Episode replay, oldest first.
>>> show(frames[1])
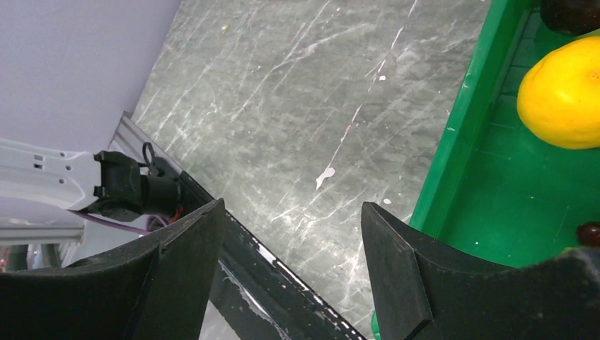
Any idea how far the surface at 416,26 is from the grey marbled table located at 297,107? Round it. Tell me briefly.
17 centimetres or so.
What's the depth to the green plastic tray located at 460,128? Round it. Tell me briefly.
Its depth is about 24 centimetres.
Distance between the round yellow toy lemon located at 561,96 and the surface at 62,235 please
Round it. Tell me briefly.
Approximately 88 centimetres.
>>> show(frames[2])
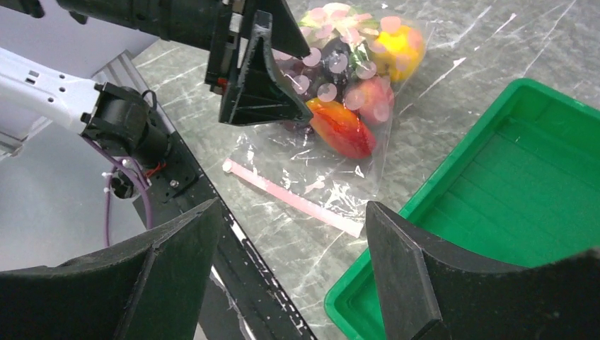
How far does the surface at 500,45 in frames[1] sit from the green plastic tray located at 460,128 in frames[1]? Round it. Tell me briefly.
~8 centimetres
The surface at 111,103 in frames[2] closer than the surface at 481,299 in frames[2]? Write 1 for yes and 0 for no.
0
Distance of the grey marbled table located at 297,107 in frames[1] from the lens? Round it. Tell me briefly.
Somewhere near 42 centimetres.
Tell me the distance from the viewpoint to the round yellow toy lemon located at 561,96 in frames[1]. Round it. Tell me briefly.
Roughly 21 centimetres from the viewpoint.
